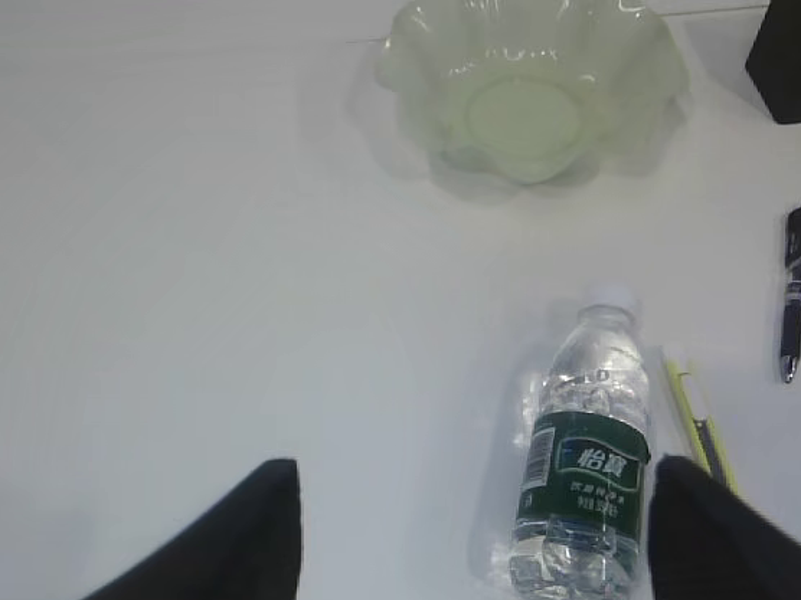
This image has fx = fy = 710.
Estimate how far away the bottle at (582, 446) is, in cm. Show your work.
True size ≈ 5.9 cm
Endpoints: (532, 440), (649, 456)
Size in pixels = √((649 − 532)² + (456 − 440)²) = 118 px
Depth = focal length × true size ÷ size in pixels = 710 × 5.9 ÷ 118 = 35.5 cm
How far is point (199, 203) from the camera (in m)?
0.503
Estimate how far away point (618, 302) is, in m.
0.408
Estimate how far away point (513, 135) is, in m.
0.539
